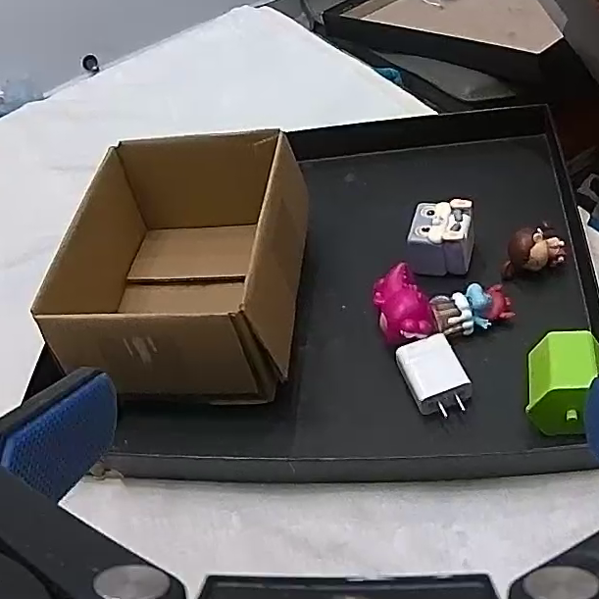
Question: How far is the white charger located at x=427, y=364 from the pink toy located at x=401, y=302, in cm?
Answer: About 4.8 centimeters.

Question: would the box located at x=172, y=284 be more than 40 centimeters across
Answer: No.

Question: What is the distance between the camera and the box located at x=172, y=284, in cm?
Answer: About 57.5 centimeters.

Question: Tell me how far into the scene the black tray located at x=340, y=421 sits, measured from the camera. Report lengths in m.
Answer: About 0.464 meters.

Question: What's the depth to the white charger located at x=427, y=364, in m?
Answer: About 0.466 meters.

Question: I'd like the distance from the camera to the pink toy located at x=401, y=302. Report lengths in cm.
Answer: About 49.1 centimeters.

